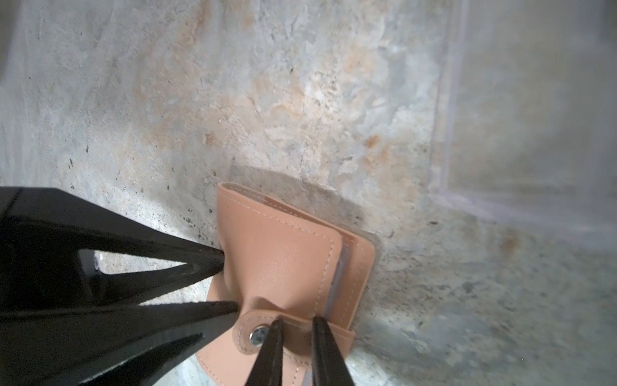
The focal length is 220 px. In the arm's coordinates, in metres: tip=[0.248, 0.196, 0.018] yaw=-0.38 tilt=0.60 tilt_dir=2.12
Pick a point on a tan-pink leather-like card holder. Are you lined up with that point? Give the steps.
Tan-pink leather-like card holder: pixel (296, 270)
Where the gripper would land, going straight down: (300, 328)
Error right in the image ≈ -0.005 m
Error up in the image ≈ 0.023 m
Image right, in the arm's axes = (cos(yaw), sin(yaw)) = (cos(-0.38), sin(-0.38)) = (0.929, -0.371)
Image up, in the arm's axes = (-sin(yaw), cos(yaw)) = (0.371, 0.929)
Move = error right × image right + error up × image up = -0.005 × (0.929, -0.371) + 0.023 × (0.371, 0.929) = (0.004, 0.023) m
New position = tip + move = (0.248, 0.196) + (0.004, 0.023) = (0.252, 0.219) m
Distance to move = √(0.004² + 0.023²) = 0.023 m
Lined up (within 0.02 m)? 0.023 ≥ 0.02, so no
